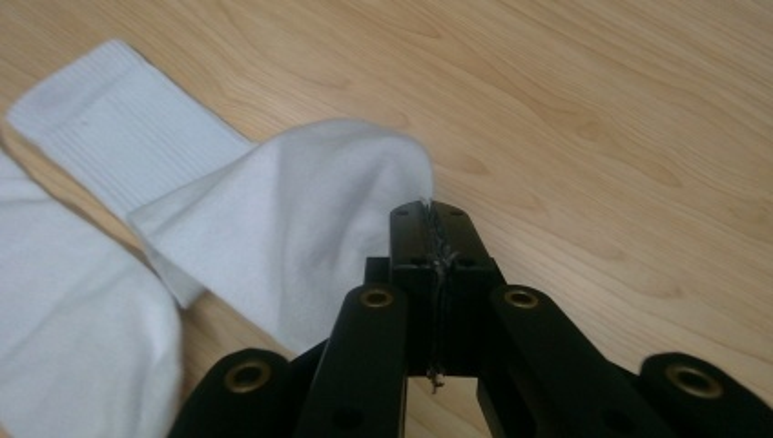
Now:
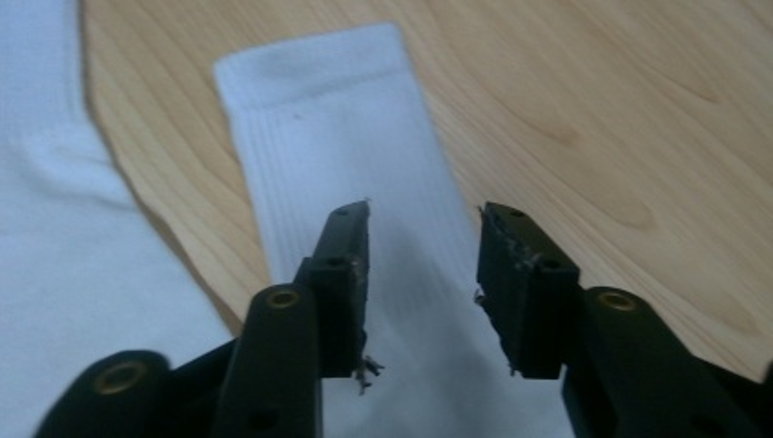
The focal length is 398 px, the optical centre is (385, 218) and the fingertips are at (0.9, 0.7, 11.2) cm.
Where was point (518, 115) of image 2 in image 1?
[307, 79]
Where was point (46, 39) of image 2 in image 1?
out of view
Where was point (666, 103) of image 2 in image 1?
[407, 46]
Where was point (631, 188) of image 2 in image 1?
[393, 106]
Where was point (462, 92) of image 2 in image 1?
[264, 73]
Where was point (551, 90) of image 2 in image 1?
[327, 57]
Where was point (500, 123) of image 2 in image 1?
[295, 86]
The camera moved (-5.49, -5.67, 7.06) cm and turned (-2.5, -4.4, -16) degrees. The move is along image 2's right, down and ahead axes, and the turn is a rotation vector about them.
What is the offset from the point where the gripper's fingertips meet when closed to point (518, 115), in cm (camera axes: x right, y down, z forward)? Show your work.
Match in image 1: (307, 79)
Lens distortion: small
Corrected for the turn = (307, 79) rotated by (2.5, 4.4, 16) degrees = (381, 49)
Disparity in x = 381 - 518 = -137 px
Pixels from centre = 381 - 385 = -4 px
Depth = (focal length * move right - pixels from centre * move ahead) / disparity = (398 * (-5.49) - (-4) * 7.06) / (-137) = (-2185.02 - (-28.24)) / (-137) = -2156.78 / (-137) = 15.7 cm
Right of the camera = (x - centre x) * depth / focal length = (518 - 385) * 15.7 / 398 = 5.2 cm
Down from the camera = (y - centre y) * depth / focal length = (115 - 218) * 15.7 / 398 = -4.1 cm
From the fingertips = (right, down, depth) - fingertips = (5.2, -4.1, 15.7) - (0.9, 0.7, 11.2) = (4.3, -4.8, 4.5) cm
Between the fingers? no
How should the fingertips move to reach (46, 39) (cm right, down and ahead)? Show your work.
Match in image 1: out of view, so can't triangulate
Depth by eye ~ 14.4 cm
Right of the camera = (x - centre x) * depth / focal length = (46 - 385) * 14.4 / 398 = -12.3 cm
Down from the camera = (y - centre y) * depth / focal length = (39 - 218) * 14.4 / 398 = -6.5 cm
From the fingertips = (right, down, depth) - fingertips = (-12.3, -6.5, 14.4) - (0.9, 0.7, 11.2) = (-13.2, -7.2, 3.2) cm
Between the fingers? no
